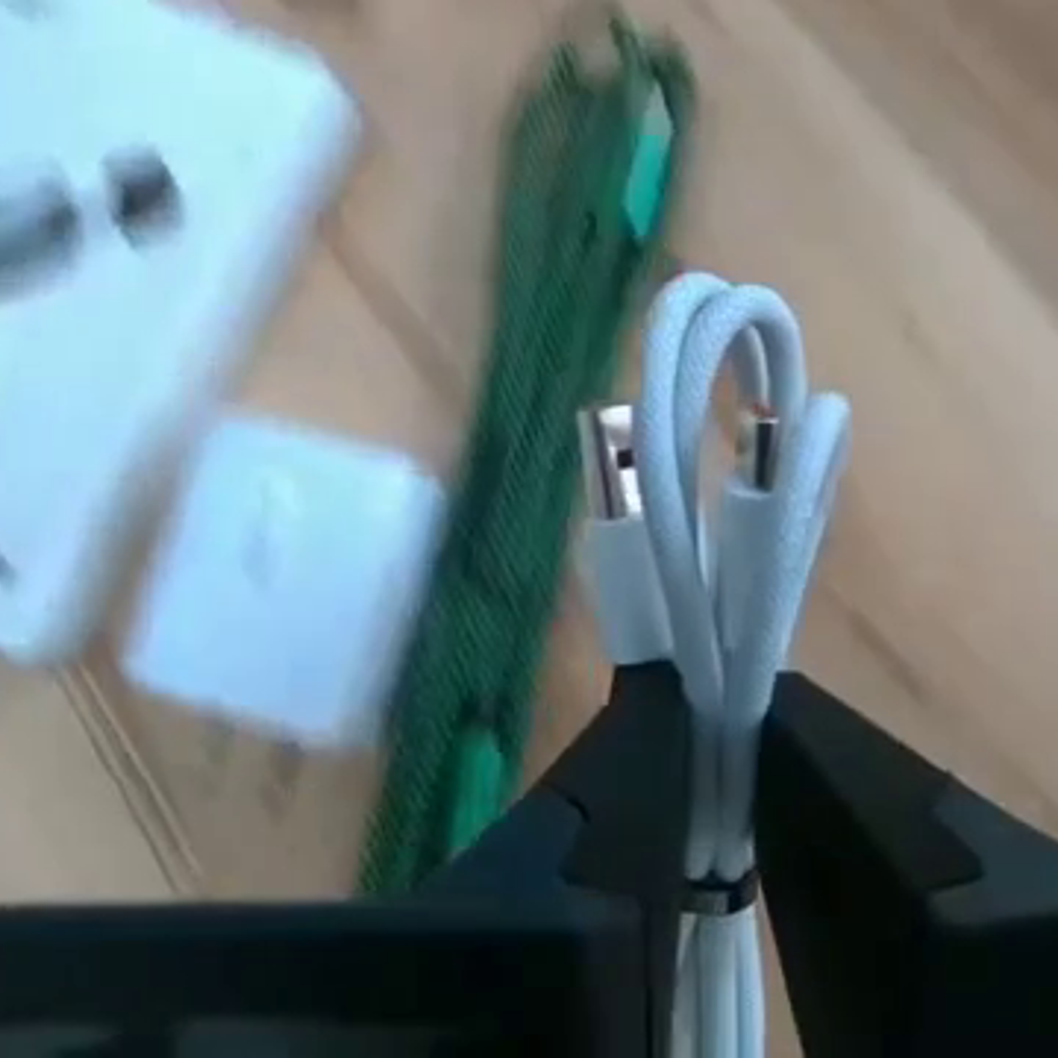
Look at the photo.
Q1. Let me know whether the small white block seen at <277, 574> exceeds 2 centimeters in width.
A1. Yes.

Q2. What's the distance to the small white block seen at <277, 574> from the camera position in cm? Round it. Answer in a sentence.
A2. The depth is 15 centimeters.

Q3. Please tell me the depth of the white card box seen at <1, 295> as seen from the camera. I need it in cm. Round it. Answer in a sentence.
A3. I'd say 17 centimeters.

